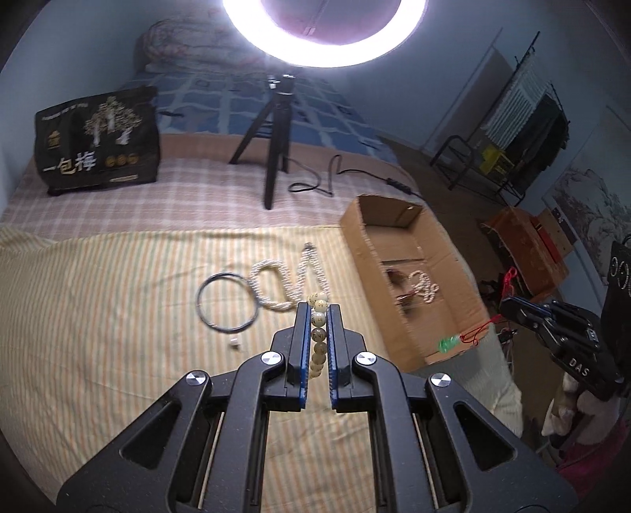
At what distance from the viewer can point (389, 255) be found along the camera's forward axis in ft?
1.27

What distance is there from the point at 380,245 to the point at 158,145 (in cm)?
40.4

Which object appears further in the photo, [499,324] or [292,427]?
[499,324]

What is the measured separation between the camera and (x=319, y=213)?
0.40 m

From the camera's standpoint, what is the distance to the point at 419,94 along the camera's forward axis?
4.925 feet

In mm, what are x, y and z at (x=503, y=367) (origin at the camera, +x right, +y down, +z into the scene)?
(382, 242, 341)

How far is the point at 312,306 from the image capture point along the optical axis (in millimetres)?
121

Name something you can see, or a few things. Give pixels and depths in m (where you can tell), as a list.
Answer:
- black bag (99, 142)
- twisted pearl necklace (284, 282)
- tripod (276, 146): 0.329 m
- rack (525, 118)
- green pendant (448, 344)
- dark ring bangle (228, 302)

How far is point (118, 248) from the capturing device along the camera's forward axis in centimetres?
22.9

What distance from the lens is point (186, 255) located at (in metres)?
0.27

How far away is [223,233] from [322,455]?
0.945ft

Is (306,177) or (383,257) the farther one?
(306,177)

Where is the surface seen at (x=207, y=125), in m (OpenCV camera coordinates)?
(-0.255, -0.288, 0.474)

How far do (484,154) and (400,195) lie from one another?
6.103ft

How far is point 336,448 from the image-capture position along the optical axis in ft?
0.62

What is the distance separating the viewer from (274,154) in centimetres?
33.5

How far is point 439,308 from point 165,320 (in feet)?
1.27

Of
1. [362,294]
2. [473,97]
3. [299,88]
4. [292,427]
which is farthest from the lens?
[473,97]
